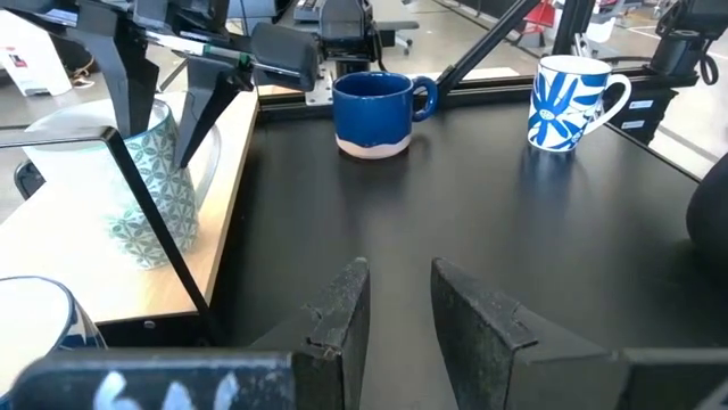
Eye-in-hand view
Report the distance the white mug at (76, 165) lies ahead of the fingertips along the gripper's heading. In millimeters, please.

about 93 millimeters

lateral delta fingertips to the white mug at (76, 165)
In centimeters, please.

left 16.5 centimeters

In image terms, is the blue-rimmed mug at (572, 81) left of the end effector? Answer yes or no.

no

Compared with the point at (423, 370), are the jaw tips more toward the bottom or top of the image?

top

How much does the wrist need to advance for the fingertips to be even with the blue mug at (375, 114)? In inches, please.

about 14.2 inches

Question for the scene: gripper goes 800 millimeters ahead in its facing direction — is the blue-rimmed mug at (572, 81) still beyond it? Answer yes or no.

no

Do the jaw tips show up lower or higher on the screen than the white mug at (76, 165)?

lower

